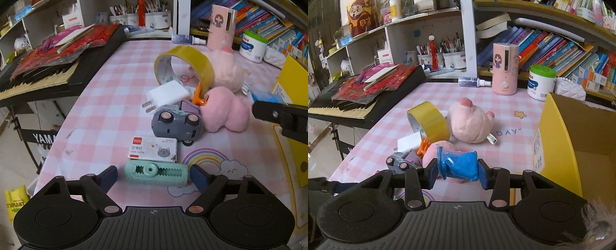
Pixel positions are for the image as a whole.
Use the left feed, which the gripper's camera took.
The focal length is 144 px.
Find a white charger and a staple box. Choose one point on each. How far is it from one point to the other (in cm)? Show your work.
White charger: pixel (166, 95), depth ~ 19.6 cm
Staple box: pixel (153, 149), depth ~ 16.1 cm
Gap across the image ~ 7.3 cm
Depth gap = 19.6 - 16.1 = 3.5 cm
Straight-line distance = sqrt(gap across the image**2 + depth gap**2) = sqrt(7.3**2 + 3.5**2) = 8.1 cm
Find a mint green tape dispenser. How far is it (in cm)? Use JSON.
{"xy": [156, 173], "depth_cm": 14.2}
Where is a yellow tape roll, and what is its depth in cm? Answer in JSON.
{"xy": [185, 57], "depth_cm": 17.0}
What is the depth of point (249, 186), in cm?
7.7
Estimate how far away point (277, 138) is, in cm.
17.9
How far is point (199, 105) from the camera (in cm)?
18.1
